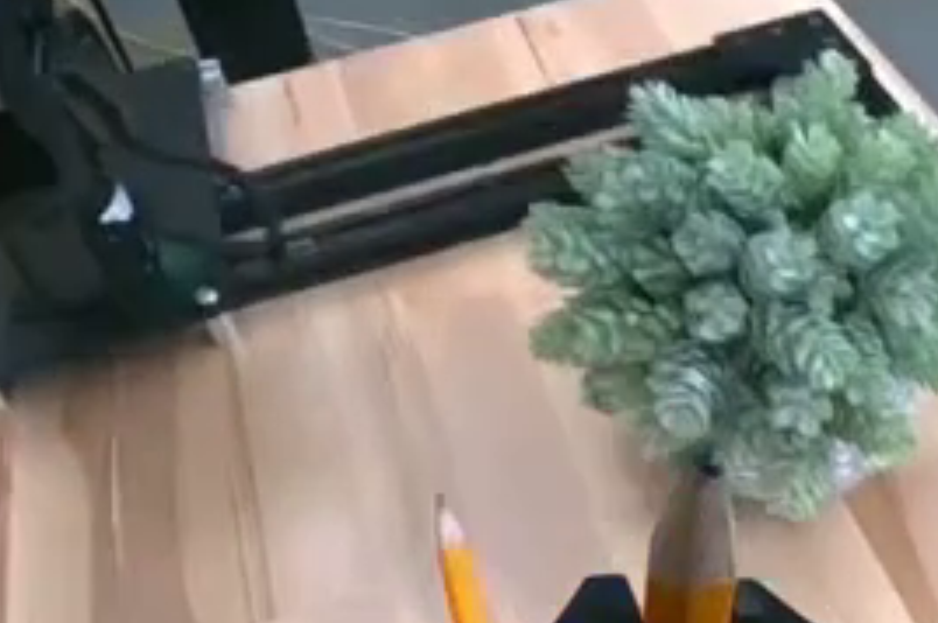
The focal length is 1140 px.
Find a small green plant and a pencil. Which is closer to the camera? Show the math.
Small green plant: at (778, 264), depth ≈ 32.5 cm
Pencil: at (691, 544), depth ≈ 9.4 cm
Depths: 9.4 < 32.5
Answer: pencil
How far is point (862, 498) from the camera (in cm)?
41.6
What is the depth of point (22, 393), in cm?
49.7
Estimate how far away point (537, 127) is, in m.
0.562
